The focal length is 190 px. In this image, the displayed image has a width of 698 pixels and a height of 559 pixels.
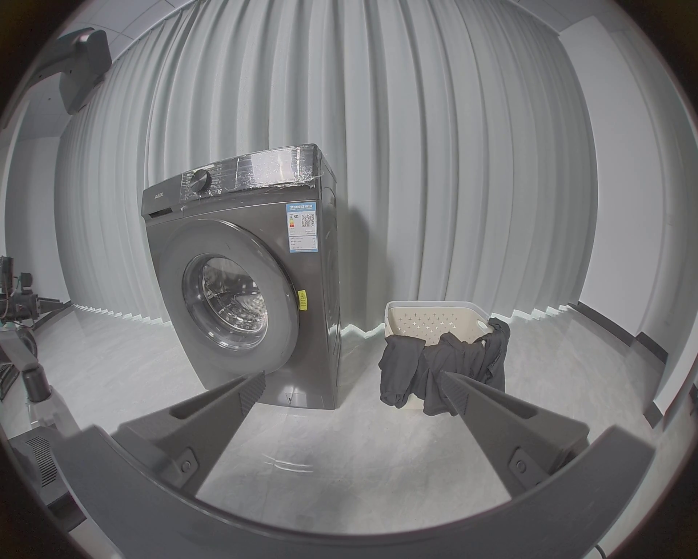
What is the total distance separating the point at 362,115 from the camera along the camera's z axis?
744 millimetres

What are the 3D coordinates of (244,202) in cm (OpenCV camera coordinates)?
(-24.2, -17.8, 38.7)

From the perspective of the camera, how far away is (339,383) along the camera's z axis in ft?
2.529

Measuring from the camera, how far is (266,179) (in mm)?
366

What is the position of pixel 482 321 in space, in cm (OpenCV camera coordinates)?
(50.1, 16.0, 61.5)

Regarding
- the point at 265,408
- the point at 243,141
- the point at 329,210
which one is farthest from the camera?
the point at 243,141

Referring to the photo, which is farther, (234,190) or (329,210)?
(329,210)

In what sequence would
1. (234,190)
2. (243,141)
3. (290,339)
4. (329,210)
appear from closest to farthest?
(234,190) < (290,339) < (329,210) < (243,141)

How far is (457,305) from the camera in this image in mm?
719

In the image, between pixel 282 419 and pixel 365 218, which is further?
pixel 365 218

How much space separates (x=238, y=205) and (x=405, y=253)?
2.686ft

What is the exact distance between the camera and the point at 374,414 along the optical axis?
24.38 inches

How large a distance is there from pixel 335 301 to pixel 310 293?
22.6 cm

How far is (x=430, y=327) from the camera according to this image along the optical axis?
76.0cm

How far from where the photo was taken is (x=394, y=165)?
2.872ft

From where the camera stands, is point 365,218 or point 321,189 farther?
point 365,218

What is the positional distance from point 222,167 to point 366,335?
1.050 meters

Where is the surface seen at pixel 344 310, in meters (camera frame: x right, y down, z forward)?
(-0.031, 0.184, 1.094)

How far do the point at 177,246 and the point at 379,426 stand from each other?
33.94 inches

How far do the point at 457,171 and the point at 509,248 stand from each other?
637 millimetres

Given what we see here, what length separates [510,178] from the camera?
31.39 inches

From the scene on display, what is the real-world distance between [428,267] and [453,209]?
349mm

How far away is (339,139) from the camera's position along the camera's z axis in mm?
797
